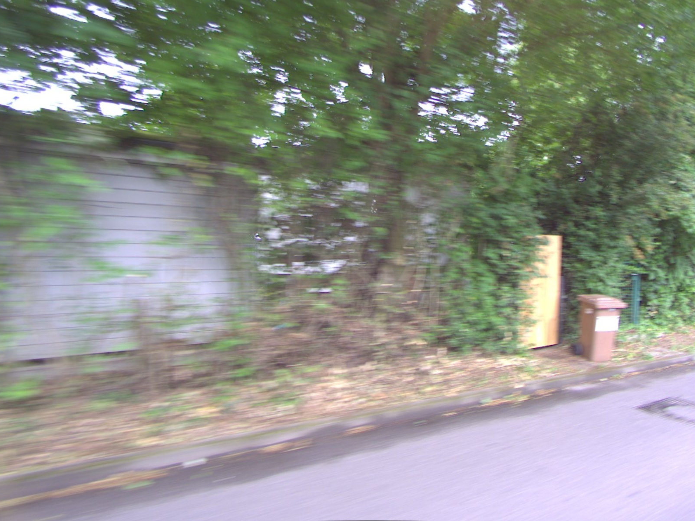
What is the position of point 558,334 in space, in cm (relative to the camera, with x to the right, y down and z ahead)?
(357, 120, 702)

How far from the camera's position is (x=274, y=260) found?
18.4 ft

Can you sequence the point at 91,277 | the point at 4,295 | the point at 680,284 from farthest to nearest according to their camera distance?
the point at 680,284, the point at 4,295, the point at 91,277

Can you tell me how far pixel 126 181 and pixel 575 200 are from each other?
6589 mm

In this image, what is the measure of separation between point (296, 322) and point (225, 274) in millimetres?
943

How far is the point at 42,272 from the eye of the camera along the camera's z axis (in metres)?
4.25

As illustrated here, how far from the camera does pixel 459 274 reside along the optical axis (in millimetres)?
5826

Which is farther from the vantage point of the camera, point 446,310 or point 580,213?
point 580,213

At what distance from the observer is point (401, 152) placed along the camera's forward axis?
4873 mm

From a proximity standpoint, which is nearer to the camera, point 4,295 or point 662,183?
point 4,295

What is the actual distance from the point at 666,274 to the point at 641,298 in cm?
62

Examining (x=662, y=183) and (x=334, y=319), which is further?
(x=662, y=183)

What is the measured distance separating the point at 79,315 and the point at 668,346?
8.38 m

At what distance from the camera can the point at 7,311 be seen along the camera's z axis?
3704 millimetres

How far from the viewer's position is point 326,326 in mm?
5194

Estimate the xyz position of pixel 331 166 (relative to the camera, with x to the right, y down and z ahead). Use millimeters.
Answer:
(-187, -1080, 5161)

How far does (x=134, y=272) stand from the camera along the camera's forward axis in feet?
14.8

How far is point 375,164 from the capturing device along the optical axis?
460 cm

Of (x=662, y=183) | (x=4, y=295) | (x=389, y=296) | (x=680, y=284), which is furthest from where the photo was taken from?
(x=680, y=284)

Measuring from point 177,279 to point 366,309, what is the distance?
2113 mm

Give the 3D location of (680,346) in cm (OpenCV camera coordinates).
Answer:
(567, 141, 694)

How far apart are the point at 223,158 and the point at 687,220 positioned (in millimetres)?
7641

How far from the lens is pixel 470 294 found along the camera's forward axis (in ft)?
18.5
